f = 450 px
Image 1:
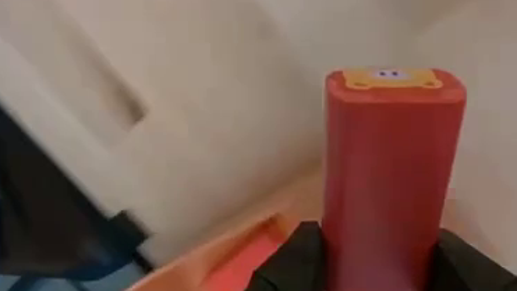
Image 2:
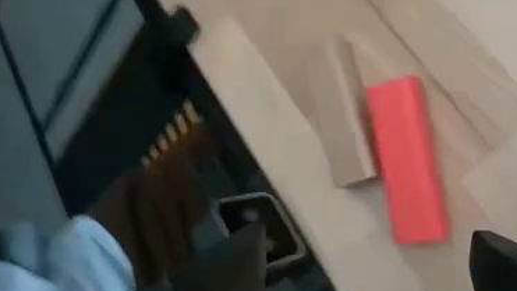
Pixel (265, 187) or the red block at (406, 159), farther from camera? pixel (265, 187)
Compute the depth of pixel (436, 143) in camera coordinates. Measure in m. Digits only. 0.203
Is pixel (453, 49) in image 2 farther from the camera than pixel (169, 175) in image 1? No.
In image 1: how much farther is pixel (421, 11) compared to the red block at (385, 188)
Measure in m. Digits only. 0.096
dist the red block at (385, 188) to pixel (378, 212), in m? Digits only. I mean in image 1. 0.005
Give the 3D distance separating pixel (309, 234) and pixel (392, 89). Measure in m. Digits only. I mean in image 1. 0.038
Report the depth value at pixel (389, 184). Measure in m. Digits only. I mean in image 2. 0.208
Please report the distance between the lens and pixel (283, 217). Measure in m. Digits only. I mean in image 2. 0.254
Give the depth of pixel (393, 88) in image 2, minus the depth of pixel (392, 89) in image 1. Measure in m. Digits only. 0.135
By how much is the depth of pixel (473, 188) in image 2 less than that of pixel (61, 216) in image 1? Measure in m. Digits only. 0.143
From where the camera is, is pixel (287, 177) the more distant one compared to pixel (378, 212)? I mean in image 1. Yes.
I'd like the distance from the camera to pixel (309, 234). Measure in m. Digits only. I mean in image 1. 0.095
